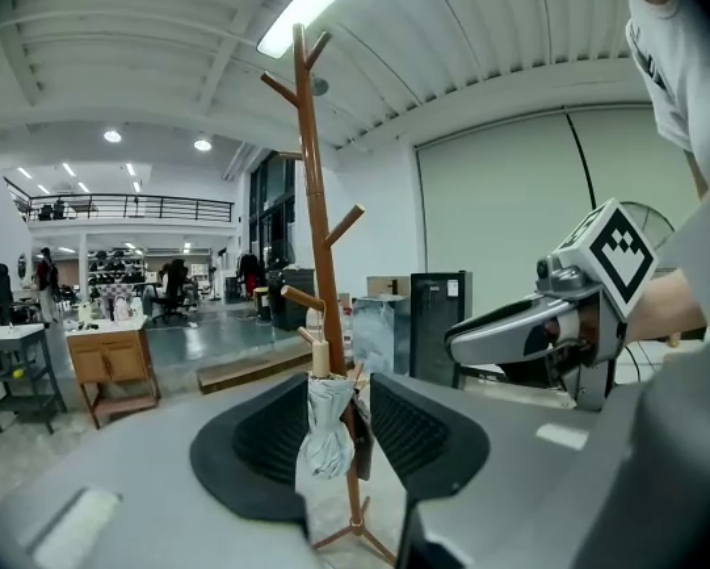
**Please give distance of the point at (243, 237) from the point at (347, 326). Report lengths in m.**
5.21 metres

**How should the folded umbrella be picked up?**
Grip it gently around its folded fabric or handle and lift it clear of the stand's pegs.

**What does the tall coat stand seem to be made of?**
Brown wood

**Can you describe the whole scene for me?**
This is a large, bright indoor workspace with a high white ceiling, a railed upper level and desks and chairs in the background. A branching coat stand is in the middle, with a folded umbrella in front of the dark gripper jaws. On the right, a person's arm is beside another gripper device carrying a black-and-white marker.

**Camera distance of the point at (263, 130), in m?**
1.70 metres

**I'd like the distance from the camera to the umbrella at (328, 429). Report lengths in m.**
0.31 metres

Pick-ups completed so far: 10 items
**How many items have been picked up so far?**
10 items

